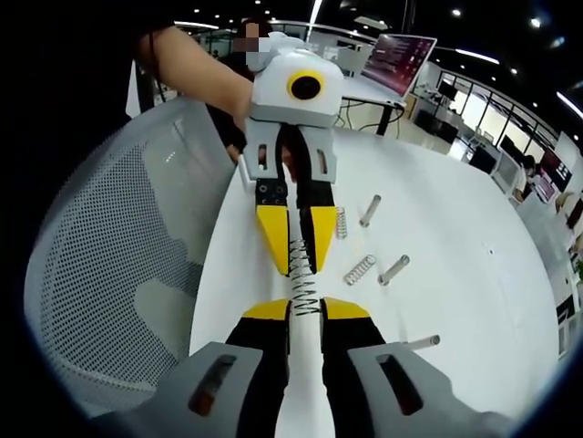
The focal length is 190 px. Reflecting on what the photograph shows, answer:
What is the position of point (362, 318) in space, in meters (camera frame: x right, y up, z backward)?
(0.030, -0.050, -0.079)

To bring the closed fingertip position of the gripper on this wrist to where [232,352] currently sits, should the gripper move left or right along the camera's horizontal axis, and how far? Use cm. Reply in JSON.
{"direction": "left", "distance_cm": 2.8}

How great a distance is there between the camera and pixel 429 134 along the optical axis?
372.0 centimetres

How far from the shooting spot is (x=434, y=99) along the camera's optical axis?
3.45 meters

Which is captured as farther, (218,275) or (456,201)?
(456,201)

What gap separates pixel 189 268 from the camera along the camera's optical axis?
8.53 inches

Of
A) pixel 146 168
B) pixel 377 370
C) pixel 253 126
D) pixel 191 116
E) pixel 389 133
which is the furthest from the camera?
pixel 389 133

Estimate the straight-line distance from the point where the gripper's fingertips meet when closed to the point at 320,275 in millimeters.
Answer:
106

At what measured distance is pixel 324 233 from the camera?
136 millimetres

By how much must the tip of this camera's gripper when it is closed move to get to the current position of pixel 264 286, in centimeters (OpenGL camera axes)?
(-4.4, -2.1, -8.3)

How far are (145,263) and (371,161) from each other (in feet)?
1.60

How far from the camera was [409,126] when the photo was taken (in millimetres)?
3691

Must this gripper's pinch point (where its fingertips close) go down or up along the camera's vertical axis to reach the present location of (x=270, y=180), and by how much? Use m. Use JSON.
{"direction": "up", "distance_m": 0.087}

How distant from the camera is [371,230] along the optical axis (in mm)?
289

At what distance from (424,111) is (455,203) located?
15.792 feet

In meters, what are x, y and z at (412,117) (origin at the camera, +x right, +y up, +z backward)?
(2.826, 2.443, -3.812)

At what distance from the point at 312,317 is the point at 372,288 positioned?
8.5cm

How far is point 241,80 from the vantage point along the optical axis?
0.590 feet

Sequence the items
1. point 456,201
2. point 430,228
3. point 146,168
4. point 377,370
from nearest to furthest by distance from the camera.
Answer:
point 377,370
point 146,168
point 430,228
point 456,201

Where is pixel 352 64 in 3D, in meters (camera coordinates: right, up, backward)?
(1.416, 4.065, -3.929)

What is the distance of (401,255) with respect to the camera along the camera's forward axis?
262 mm

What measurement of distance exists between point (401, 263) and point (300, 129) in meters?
0.18

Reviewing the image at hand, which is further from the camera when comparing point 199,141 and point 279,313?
point 199,141

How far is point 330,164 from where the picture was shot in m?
0.16

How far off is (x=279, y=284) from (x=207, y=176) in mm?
200

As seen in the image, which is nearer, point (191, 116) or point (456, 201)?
point (191, 116)

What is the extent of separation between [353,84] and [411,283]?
575 mm
